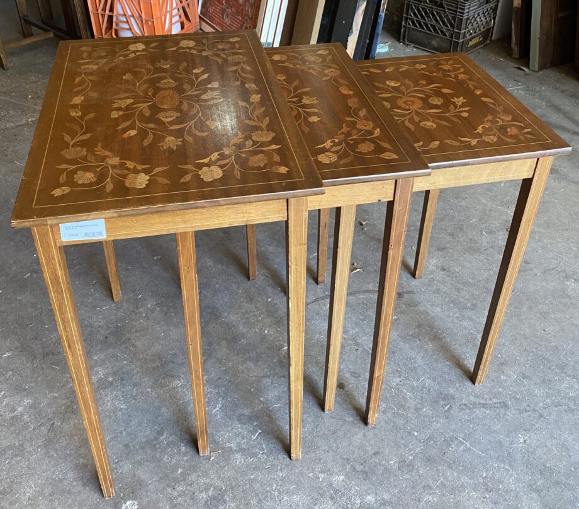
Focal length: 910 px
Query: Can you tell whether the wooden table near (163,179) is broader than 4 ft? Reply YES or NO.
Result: NO.
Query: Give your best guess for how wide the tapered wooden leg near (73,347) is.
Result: About 0.1 ft.
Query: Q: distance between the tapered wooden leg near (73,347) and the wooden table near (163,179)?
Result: About 1.0 ft.
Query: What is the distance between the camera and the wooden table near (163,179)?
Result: About 4.5 ft.
